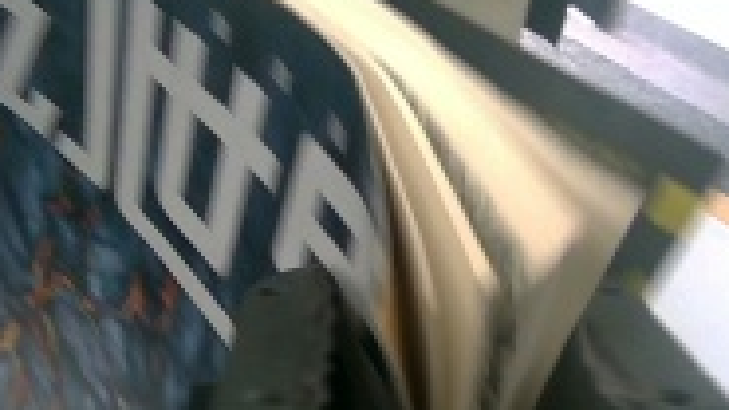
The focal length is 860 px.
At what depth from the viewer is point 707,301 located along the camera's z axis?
43.7 centimetres

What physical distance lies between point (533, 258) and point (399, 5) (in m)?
0.033

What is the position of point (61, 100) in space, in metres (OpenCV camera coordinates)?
(-0.054, -0.018, 0.155)

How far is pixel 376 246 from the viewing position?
0.092m

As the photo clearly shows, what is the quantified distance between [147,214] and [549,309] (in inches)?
3.31

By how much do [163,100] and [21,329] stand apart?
0.089 metres

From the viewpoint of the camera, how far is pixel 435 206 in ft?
0.285

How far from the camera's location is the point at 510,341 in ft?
0.280

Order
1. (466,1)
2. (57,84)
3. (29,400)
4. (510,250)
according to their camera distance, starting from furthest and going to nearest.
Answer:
(466,1)
(29,400)
(57,84)
(510,250)

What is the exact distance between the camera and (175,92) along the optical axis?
0.424 ft

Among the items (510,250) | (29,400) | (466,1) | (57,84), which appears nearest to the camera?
(510,250)

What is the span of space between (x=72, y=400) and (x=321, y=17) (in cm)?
12.8

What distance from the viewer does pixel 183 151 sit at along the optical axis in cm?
13.6

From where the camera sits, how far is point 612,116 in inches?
3.47

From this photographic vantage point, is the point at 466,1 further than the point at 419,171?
Yes

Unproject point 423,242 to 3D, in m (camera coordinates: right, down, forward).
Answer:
(0.006, 0.004, 0.088)

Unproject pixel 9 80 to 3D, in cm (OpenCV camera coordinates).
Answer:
(-6.7, -2.3, 16.4)

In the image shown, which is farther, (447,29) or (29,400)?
(29,400)

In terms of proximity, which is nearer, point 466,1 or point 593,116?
point 593,116

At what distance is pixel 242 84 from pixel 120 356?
85 mm

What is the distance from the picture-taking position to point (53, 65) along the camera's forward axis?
6.01 inches

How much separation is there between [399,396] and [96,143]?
84 millimetres

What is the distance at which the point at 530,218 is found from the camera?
0.284 feet
